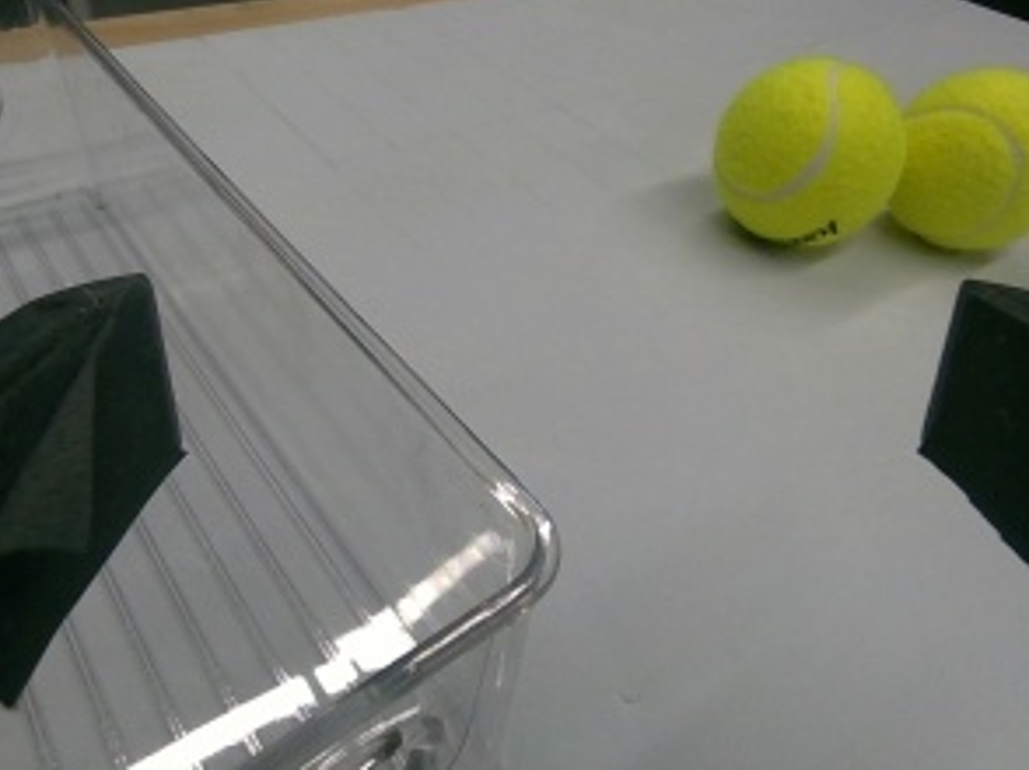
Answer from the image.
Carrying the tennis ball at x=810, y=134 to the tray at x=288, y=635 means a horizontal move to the left in the frame.
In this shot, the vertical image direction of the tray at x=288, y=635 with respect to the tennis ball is down.
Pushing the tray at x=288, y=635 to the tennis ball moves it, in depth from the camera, farther
